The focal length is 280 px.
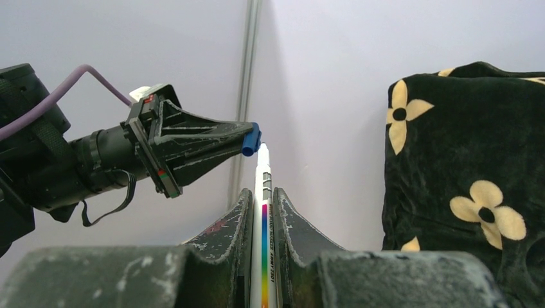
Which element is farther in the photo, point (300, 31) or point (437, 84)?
point (300, 31)

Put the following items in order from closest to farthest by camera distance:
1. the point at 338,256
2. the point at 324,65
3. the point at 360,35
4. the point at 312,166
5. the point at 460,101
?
the point at 338,256
the point at 460,101
the point at 360,35
the point at 324,65
the point at 312,166

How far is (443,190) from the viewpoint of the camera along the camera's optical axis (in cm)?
47.5

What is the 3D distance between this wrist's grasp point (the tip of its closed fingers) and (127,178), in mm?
171

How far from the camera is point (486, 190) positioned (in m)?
0.424

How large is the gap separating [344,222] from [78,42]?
77.8cm

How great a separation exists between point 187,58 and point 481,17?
0.696 meters

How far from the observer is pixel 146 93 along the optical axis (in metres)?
0.320

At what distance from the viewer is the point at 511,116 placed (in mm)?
435

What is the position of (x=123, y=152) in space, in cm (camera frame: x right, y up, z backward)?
(-13.5, 0.3, -25.0)

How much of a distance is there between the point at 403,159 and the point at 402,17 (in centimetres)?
36.1

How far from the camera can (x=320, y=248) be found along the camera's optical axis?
0.073 meters

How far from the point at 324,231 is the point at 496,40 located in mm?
636

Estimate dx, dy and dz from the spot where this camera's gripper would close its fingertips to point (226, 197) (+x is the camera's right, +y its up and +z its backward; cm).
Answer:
(-16.5, -13.1, -87.0)

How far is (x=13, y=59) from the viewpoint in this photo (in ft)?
1.544

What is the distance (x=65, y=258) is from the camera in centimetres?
3.3

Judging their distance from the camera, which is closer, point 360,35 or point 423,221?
point 423,221

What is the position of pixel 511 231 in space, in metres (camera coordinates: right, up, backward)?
(0.338, -0.108, -0.389)

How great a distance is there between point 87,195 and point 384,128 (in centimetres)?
66.9

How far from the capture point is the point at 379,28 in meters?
0.704

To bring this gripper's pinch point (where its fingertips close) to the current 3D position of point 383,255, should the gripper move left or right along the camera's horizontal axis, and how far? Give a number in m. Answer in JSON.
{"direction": "right", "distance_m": 0.017}

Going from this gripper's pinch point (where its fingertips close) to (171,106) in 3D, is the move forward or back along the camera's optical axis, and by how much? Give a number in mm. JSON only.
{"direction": "forward", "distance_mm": 139}

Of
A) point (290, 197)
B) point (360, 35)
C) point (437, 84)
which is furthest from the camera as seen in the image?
point (290, 197)

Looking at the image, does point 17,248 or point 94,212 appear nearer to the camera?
point 17,248

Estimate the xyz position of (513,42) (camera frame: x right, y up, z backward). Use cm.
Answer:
(49.3, 23.3, -56.4)

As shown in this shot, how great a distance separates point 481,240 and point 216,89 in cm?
73.6

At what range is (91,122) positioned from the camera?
59.2cm
